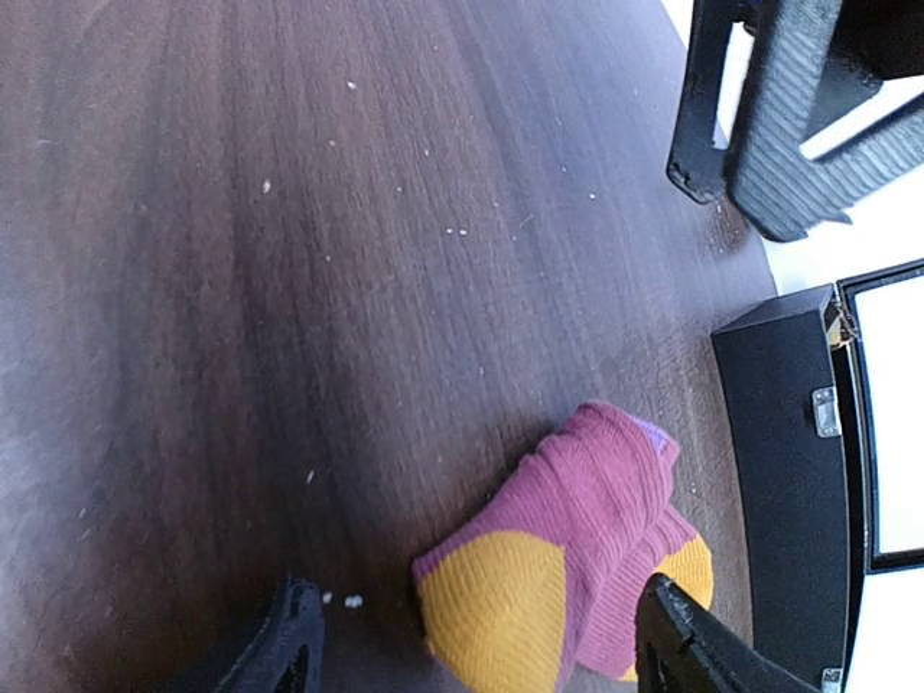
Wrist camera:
**Quick one: lateral offset from the jaws to the half-rolled magenta sock seen at (511, 588)?**
0.007 m to the right

**Work out how far the half-rolled magenta sock seen at (511, 588) is from the camera's viewpoint.**
Roughly 0.095 m

